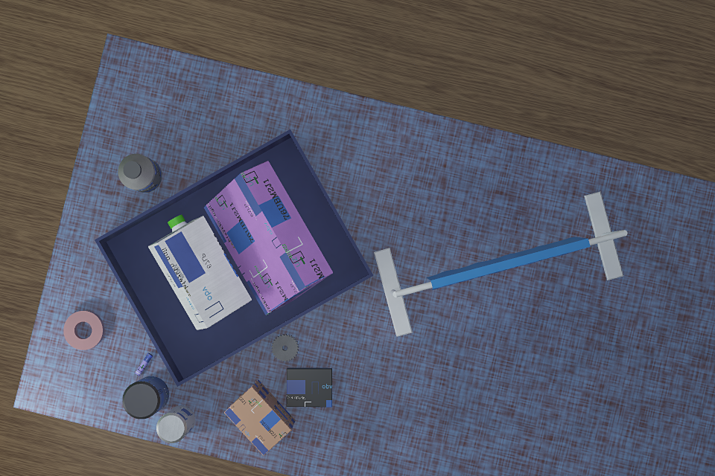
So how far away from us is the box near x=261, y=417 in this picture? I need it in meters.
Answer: Maybe 2.35m.
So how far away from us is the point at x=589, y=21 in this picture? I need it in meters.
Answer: Maybe 3.46m.
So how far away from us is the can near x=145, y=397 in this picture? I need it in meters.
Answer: Maybe 2.39m.
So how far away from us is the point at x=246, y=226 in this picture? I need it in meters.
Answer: Maybe 2.39m.
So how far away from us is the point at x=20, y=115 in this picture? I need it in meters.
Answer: Maybe 3.46m.
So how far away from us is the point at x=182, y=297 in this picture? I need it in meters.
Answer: Maybe 2.40m.
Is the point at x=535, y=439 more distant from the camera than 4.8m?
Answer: No
